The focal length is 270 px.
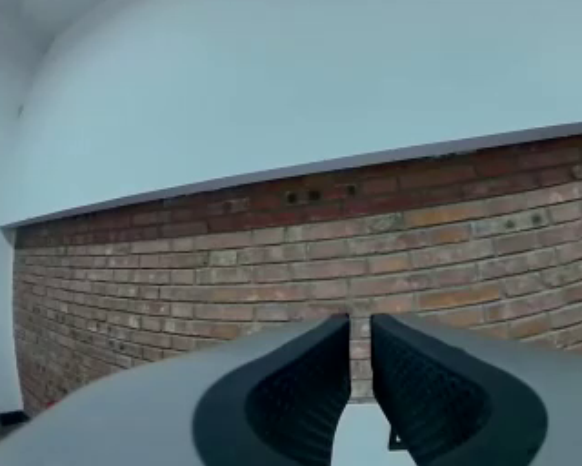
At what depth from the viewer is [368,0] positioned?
68.7 cm

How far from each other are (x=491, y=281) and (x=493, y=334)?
14.5 centimetres

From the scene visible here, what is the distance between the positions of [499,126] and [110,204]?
4.467 ft

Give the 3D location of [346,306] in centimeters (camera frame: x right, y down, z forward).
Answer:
(15.0, 21.1, 76.9)

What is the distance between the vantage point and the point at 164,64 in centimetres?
99.6

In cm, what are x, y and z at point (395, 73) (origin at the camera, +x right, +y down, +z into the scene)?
(27.6, -43.7, 63.4)

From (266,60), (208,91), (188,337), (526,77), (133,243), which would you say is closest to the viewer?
(526,77)

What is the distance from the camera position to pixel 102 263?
3.907 feet

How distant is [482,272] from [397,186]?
0.343 meters

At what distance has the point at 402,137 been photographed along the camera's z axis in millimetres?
615

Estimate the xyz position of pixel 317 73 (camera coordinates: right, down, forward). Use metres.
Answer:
(0.063, -0.467, 0.723)

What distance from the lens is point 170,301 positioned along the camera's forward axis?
101.1cm

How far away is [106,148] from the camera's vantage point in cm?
105.7

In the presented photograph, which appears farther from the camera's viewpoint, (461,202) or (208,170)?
(208,170)

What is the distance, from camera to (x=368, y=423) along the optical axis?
0.610 m

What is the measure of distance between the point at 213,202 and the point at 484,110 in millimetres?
905

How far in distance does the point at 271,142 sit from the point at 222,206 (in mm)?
322

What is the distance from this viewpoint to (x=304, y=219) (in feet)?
2.774

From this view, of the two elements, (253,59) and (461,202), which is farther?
(253,59)

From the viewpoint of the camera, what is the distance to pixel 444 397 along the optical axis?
0.219 ft

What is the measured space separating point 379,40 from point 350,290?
2.448 ft

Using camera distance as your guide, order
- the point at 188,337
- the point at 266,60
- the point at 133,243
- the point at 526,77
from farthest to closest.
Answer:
the point at 133,243, the point at 188,337, the point at 266,60, the point at 526,77

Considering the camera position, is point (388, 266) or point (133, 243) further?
point (133, 243)
